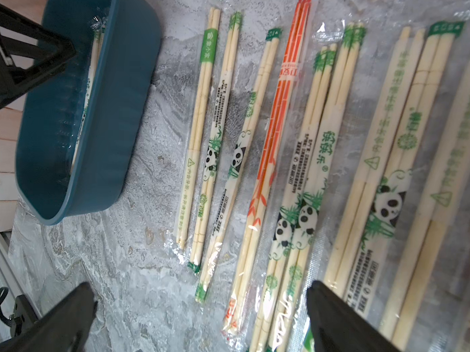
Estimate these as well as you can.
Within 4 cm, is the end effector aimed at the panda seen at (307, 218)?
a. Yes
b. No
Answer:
b.
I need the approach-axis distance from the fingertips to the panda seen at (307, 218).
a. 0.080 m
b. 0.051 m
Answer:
b.
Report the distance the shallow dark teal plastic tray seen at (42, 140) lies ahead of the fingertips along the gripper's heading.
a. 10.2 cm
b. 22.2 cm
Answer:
b.
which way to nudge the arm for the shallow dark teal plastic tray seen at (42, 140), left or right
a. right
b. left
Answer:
b.
